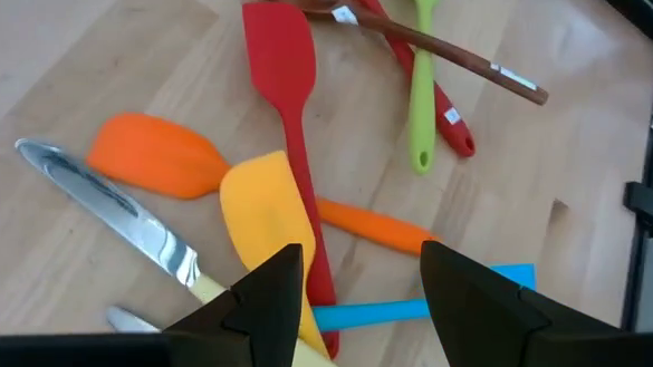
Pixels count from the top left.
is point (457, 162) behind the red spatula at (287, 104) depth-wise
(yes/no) yes
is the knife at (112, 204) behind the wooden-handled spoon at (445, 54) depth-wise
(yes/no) no
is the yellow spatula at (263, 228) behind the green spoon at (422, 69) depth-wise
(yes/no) no
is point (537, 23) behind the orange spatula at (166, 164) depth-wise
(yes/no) yes
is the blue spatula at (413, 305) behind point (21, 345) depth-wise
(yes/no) yes
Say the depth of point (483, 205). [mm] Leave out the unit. 257
